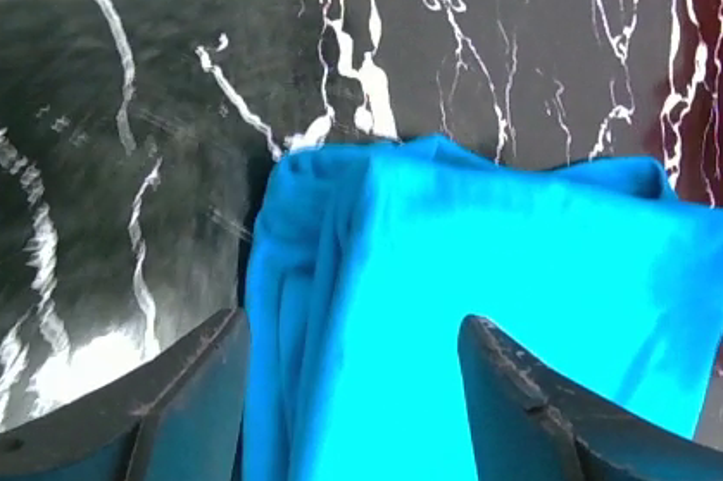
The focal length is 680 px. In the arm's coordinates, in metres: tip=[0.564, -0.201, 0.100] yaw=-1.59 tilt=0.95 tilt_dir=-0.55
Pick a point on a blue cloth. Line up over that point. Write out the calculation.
Blue cloth: pixel (385, 243)
Where the gripper would land: (206, 286)
Error right in the picture: about 0.039 m
Error up in the picture: about 0.016 m
Picture right, in the arm's axes = (cos(yaw), sin(yaw)) = (cos(-1.59), sin(-1.59)) = (-0.019, -1.000)
Picture up, in the arm's axes = (-sin(yaw), cos(yaw)) = (1.000, -0.019)
Move = error right * picture right + error up * picture up = 0.039 * (-0.019, -1.000) + 0.016 * (1.000, -0.019) = (0.015, -0.039) m
New position = tip + move = (0.564, -0.201) + (0.015, -0.039) = (0.579, -0.240) m
Distance to move = sqrt(0.015^2 + (-0.039)^2) = 0.042 m
Already lined up (within 0.02 m)? 0.042 >= 0.02, so no
